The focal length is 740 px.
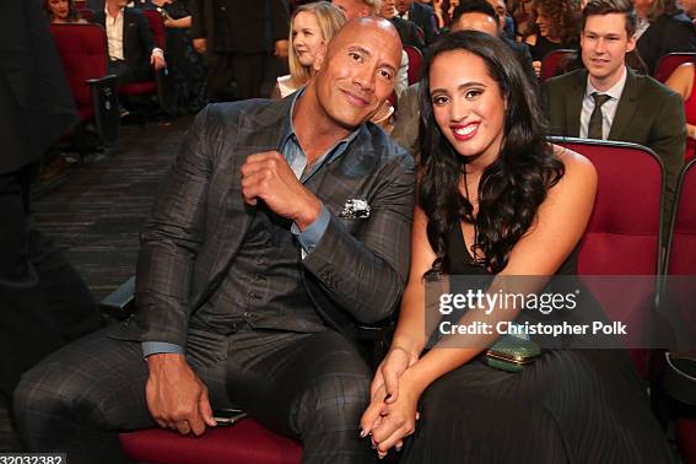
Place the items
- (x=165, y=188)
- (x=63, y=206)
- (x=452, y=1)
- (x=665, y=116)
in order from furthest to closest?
(x=452, y=1) > (x=63, y=206) > (x=665, y=116) > (x=165, y=188)

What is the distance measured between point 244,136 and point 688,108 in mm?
2288

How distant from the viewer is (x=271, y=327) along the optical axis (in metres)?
1.71

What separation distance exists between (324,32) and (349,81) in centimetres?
144

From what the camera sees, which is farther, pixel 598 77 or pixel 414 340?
pixel 598 77

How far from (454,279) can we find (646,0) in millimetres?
3328

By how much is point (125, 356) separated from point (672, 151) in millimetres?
1873

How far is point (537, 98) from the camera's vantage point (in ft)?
5.76

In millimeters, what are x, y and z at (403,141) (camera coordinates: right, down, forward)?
(188, -308, 2532)

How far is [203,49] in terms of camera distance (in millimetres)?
4948

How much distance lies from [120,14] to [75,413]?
199 inches

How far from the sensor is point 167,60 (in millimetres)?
6388

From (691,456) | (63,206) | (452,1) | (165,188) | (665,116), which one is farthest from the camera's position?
(452,1)

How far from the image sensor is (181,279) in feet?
5.62

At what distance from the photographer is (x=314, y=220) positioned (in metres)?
1.53

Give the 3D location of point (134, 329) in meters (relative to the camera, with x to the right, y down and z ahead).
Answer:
(-0.48, 0.22, 1.70)

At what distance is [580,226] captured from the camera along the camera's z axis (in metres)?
1.69

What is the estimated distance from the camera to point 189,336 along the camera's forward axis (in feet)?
5.76

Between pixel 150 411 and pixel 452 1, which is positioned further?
pixel 452 1

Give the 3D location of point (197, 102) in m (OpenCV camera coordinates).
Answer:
(-1.45, -1.24, 7.16)

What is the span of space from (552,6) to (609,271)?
2.84 metres

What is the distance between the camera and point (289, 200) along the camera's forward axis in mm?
1514

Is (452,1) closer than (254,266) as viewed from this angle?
No
